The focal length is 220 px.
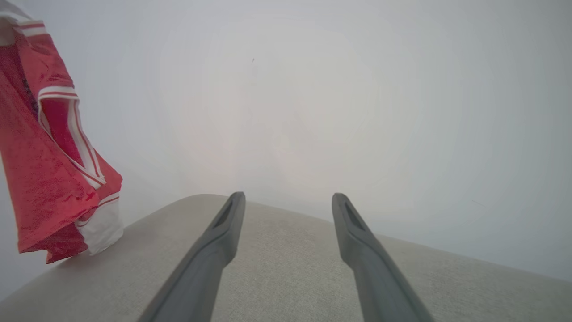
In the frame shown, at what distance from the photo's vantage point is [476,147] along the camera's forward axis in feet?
1.29

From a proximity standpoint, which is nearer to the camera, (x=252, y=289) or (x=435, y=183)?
(x=252, y=289)

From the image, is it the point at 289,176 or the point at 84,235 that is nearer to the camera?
the point at 84,235

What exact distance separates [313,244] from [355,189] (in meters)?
0.21

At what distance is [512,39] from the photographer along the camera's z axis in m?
0.32

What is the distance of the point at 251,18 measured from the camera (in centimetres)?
52.0

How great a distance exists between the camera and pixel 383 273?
6.8 cm

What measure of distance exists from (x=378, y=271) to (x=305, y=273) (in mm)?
281

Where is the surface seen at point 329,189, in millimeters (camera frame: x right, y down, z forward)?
(113, 75, 570)

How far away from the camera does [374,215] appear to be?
0.54m

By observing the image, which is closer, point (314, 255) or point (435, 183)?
point (314, 255)

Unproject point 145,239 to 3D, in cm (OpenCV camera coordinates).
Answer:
(-28.1, 16.0, 44.2)

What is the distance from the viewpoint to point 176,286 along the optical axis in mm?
63

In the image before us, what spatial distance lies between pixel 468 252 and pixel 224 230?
57.5cm

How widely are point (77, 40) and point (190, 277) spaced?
38.74 inches

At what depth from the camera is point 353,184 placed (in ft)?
1.76

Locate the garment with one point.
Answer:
[45,170]

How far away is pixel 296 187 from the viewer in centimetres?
61.9
